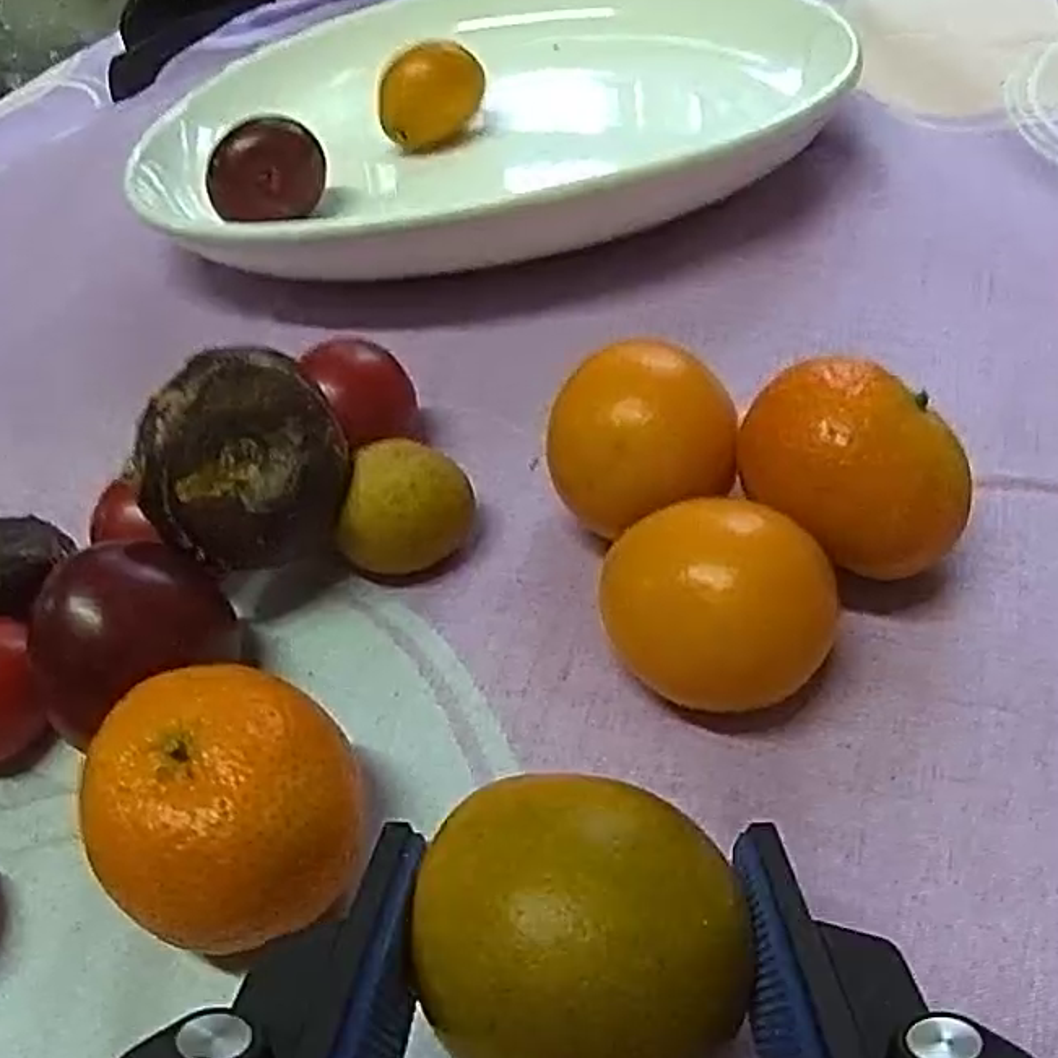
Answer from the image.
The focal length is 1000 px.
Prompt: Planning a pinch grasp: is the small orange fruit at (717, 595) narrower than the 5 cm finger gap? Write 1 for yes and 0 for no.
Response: 1

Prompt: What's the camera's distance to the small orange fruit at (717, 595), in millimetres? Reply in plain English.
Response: The small orange fruit at (717, 595) is at a depth of 150 mm.

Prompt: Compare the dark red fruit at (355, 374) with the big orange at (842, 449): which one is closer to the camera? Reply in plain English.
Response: In the depth comparison of the dark red fruit at (355, 374) and the big orange at (842, 449), the closer one is the big orange.

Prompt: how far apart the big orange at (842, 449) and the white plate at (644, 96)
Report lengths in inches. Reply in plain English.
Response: Measured point to point, the big orange at (842, 449) and the white plate at (644, 96) are 9.3 in apart.

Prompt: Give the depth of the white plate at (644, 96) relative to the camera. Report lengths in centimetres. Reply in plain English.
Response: Looking through the camera, the white plate at (644, 96) is about 33.4 cm away.

